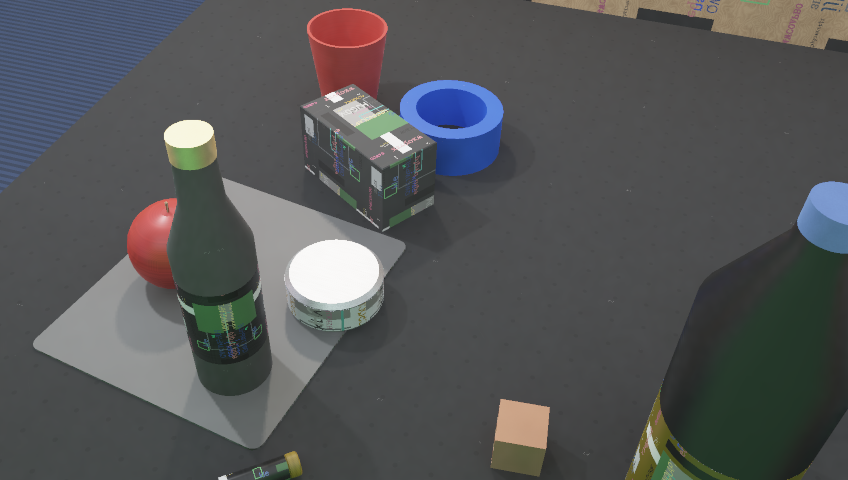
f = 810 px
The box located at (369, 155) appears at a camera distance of 75 centimeters.
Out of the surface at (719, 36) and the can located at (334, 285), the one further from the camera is the surface at (719, 36).
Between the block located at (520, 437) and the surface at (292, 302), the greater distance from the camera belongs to the surface at (292, 302).
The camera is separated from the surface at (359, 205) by 80 centimeters.
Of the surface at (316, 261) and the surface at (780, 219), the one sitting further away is the surface at (780, 219).
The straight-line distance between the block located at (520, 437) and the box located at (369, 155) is 30 centimeters.
